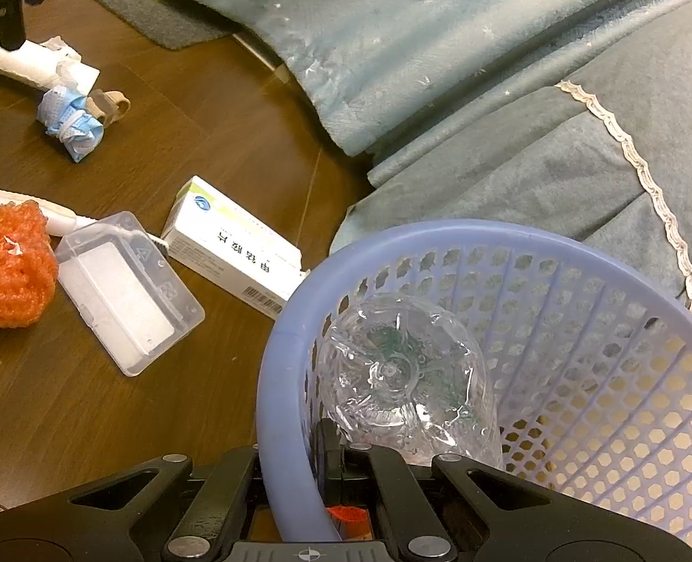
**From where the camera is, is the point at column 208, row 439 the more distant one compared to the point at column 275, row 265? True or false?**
false

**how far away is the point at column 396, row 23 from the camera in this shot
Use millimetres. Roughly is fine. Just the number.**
618

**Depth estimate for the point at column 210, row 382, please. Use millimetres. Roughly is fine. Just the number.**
231

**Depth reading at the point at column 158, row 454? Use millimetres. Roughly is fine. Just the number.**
178

